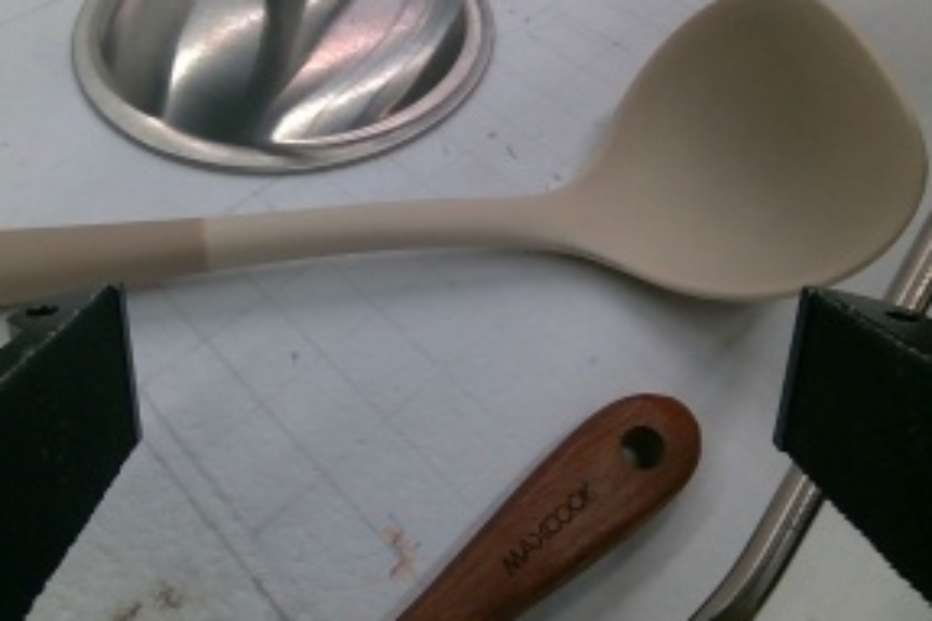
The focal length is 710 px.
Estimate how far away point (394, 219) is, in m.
0.18
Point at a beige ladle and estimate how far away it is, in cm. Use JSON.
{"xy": [748, 190], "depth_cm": 18.6}
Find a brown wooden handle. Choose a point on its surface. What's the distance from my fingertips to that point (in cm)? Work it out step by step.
Where the fingertips would meet: pixel (446, 322), depth: about 11.4 cm
Brown wooden handle: pixel (621, 463), depth: about 15.2 cm
Forward = object depth - fingertip depth = 15.2 - 11.4 = 3.8 cm
Right of the fingertips: about 4.1 cm
Down from the fingertips: about 3.3 cm
Distance = sqrt(forward^2 + right^2 + down^2) = sqrt(3.8^2 + 4.1^2 + 3.3^2) = 6.5 cm
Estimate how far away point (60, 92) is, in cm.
23.2
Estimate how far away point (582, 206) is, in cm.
19.5
